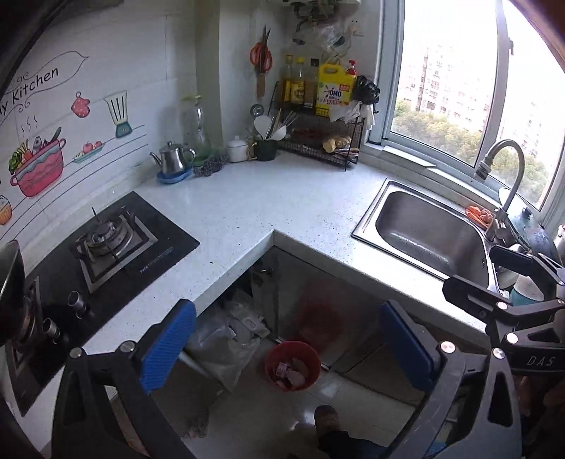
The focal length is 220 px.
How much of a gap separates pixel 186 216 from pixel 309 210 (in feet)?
1.042

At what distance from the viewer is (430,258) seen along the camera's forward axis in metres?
0.688

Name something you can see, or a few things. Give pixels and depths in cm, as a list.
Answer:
- red bin (292, 365): 87.4 cm
- bench (283, 198): 58.4 cm

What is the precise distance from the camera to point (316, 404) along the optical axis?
31.29 inches

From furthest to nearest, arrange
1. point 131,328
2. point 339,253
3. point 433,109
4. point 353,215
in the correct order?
1. point 433,109
2. point 353,215
3. point 339,253
4. point 131,328

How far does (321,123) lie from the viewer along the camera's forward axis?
0.816 meters

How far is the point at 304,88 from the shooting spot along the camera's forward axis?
69.9 cm

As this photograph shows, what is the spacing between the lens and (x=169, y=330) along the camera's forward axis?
0.266 ft

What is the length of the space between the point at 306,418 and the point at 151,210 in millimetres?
1062

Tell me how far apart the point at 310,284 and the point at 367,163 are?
1.866ft

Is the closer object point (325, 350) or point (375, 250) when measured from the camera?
point (375, 250)

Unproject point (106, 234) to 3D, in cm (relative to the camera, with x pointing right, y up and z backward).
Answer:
(-43.1, 0.6, -38.6)

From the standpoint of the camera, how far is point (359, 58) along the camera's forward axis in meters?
0.558

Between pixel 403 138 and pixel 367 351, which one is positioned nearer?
pixel 367 351

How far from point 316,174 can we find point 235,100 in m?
0.421

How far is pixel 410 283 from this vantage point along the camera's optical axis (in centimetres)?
38.0

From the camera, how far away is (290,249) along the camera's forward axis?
19.27 inches

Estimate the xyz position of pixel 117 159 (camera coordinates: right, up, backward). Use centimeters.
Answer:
(-57.4, 26.4, -53.3)
